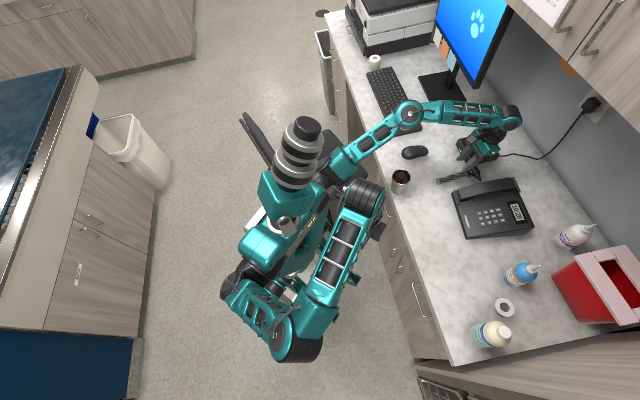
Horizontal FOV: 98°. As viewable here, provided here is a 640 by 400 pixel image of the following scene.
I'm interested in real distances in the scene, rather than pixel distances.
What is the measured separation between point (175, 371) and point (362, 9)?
7.425 ft

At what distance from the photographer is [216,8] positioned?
12.217 ft

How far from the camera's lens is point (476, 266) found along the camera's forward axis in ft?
3.067

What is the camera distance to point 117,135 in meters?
2.189

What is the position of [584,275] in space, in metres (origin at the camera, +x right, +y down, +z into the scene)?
(0.712, 0.203, 0.756)

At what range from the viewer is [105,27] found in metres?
2.720

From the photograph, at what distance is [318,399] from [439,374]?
2.600ft

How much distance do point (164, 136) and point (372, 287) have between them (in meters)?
2.324

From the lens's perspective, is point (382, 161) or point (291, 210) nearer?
point (291, 210)

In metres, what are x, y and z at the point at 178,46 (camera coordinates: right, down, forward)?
(-1.508, -1.636, 2.995)

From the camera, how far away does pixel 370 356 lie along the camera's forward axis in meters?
1.614

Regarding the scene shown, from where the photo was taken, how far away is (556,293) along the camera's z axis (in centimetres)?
87.0

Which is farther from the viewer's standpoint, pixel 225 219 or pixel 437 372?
pixel 225 219

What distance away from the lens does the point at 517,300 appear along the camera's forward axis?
873 millimetres

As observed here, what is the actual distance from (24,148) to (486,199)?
6.916 feet

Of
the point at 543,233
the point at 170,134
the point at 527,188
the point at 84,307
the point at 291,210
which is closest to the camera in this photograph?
the point at 291,210

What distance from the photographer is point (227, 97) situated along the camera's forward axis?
2.839m

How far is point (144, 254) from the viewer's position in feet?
6.345

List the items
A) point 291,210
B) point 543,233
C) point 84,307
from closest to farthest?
point 291,210
point 543,233
point 84,307

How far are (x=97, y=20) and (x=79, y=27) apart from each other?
19.7 cm

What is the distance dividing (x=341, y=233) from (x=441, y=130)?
948mm

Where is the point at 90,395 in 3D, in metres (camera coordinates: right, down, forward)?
(-1.112, 0.947, 1.362)

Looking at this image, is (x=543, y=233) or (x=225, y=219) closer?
(x=543, y=233)
